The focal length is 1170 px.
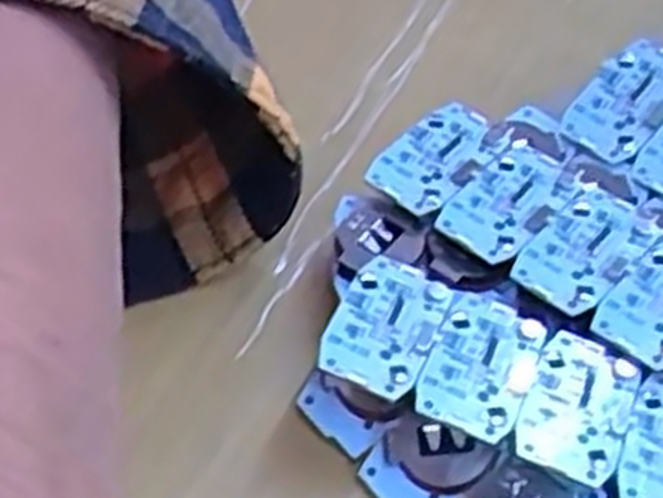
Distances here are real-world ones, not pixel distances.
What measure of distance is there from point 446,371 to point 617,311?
0.036 metres

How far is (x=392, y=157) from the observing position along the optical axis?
0.783 ft

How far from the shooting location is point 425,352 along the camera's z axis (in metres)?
0.207

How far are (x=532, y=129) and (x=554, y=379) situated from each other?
0.213ft

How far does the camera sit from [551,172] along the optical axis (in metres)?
0.239

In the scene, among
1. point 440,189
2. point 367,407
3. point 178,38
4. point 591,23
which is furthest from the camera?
point 591,23

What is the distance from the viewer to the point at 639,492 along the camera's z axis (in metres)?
0.195

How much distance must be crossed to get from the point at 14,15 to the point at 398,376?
3.37 inches

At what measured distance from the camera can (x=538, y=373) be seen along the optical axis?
20.8 cm

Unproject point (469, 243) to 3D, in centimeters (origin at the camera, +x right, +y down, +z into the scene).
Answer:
(2.7, -0.1, 22.9)

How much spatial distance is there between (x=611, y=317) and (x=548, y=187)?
0.033 m

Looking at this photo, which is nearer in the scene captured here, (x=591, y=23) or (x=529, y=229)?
(x=529, y=229)

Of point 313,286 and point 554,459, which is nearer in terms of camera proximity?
point 554,459

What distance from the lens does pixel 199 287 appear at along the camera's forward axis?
0.771 ft

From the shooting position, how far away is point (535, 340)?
0.695ft

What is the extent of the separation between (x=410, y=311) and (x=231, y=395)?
0.040 m

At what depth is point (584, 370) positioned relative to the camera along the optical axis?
21.0 cm

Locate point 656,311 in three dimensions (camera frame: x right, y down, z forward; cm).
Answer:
(6.0, 1.2, 21.6)

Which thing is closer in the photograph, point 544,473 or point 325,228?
point 544,473

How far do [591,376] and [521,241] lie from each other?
32mm

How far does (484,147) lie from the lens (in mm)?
242

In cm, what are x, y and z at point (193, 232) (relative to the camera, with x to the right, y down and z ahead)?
(-2.8, -0.3, 24.0)

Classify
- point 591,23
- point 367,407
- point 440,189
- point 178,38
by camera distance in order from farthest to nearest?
point 591,23, point 440,189, point 367,407, point 178,38
